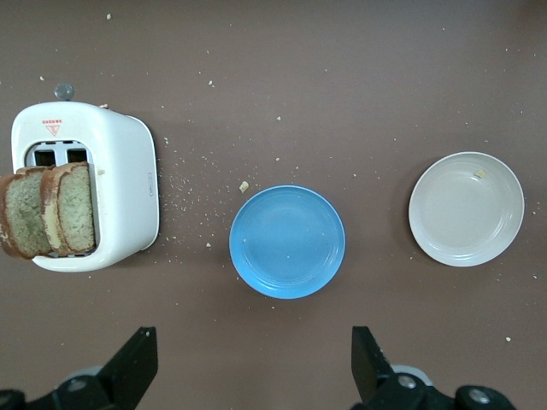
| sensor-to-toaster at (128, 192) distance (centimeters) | 45.8 |
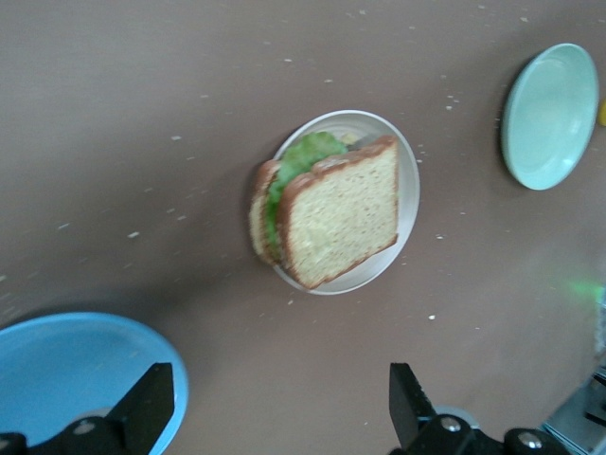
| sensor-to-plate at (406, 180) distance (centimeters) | 43.3 |
